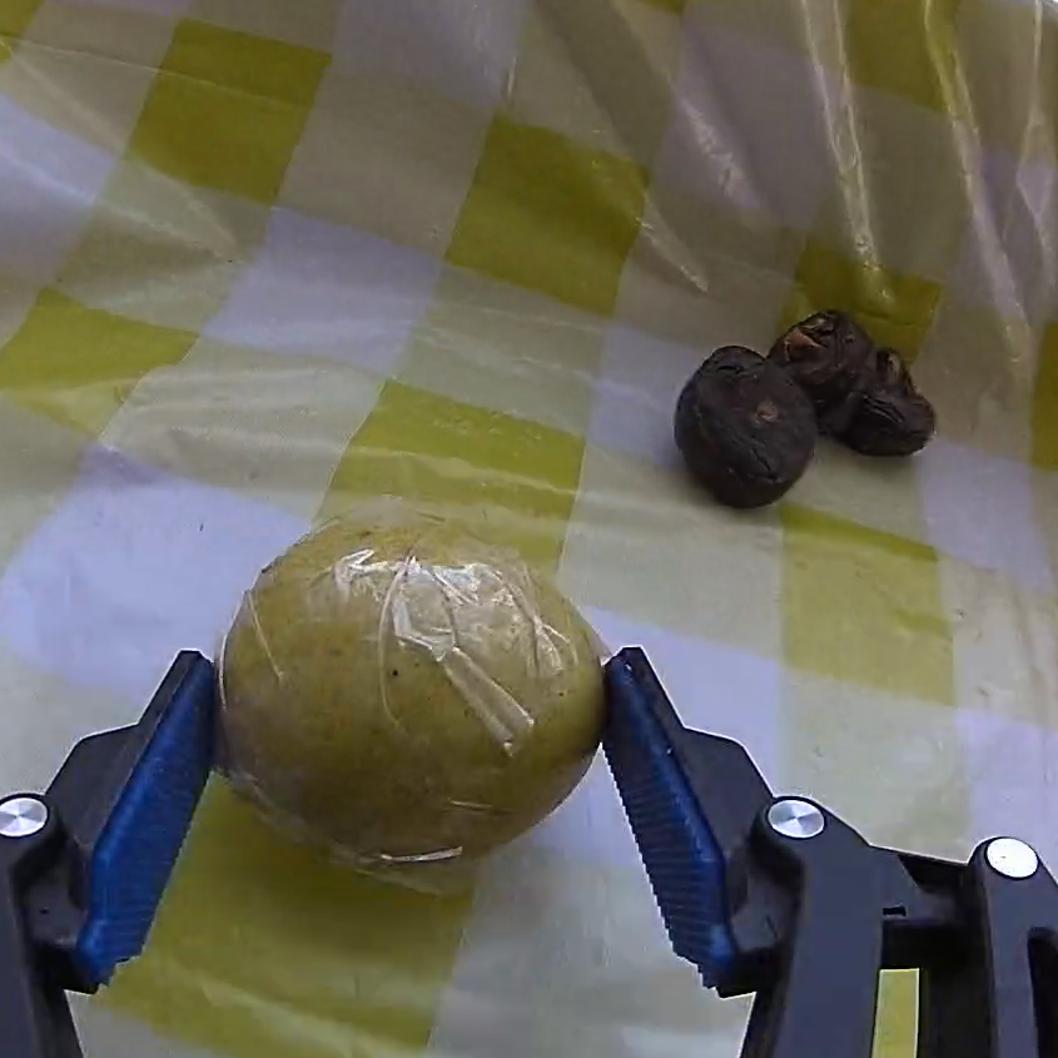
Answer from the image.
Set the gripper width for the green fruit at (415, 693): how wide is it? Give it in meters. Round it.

0.05 meters

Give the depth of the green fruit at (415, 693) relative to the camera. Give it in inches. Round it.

4 inches

